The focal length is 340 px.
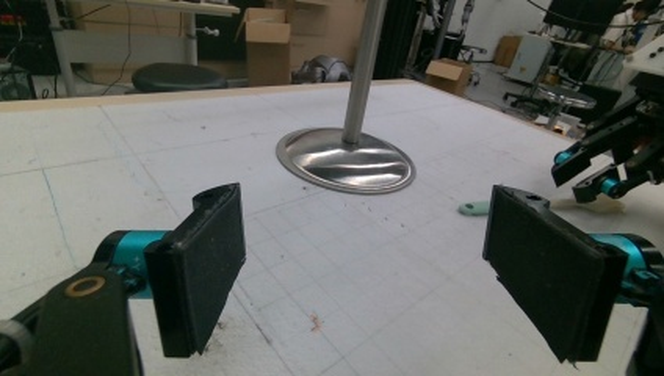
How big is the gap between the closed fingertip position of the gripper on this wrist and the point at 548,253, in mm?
55

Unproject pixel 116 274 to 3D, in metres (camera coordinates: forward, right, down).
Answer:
(0.063, -0.040, 0.016)

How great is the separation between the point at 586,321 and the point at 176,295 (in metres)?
0.079

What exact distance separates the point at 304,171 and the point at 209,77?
1.057m

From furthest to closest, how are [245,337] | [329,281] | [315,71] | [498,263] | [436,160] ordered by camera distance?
[315,71] → [436,160] → [329,281] → [245,337] → [498,263]

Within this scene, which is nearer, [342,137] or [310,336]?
[310,336]

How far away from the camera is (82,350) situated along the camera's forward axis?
4.6 cm

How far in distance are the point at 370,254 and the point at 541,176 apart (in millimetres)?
289

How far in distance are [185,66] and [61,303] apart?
1422 mm

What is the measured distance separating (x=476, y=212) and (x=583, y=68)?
3.681 metres

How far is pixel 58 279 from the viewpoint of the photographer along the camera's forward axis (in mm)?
183

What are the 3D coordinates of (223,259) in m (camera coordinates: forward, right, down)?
(0.083, -0.026, 0.017)

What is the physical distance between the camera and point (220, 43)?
2.289 metres

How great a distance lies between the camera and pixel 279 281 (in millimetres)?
206

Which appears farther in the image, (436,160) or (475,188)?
(436,160)

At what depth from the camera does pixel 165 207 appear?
0.248m

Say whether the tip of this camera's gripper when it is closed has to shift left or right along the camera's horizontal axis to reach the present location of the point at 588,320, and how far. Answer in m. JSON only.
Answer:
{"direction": "right", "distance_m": 0.040}

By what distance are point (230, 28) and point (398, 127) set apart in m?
2.206

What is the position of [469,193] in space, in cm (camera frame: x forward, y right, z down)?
(34.2, 13.8, 0.6)

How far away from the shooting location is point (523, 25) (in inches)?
149.39

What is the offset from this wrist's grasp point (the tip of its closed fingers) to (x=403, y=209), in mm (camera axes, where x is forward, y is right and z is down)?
(184, 52, 11)

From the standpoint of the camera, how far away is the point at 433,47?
11.180 ft

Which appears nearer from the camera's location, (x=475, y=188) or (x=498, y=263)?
(x=498, y=263)

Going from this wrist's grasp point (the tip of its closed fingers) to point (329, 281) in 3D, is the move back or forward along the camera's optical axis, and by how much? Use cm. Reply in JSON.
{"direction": "forward", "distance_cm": 9.8}

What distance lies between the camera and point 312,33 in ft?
9.351

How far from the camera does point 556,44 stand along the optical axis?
3241 millimetres

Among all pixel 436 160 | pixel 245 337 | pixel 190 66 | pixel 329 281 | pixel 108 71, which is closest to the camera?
pixel 245 337
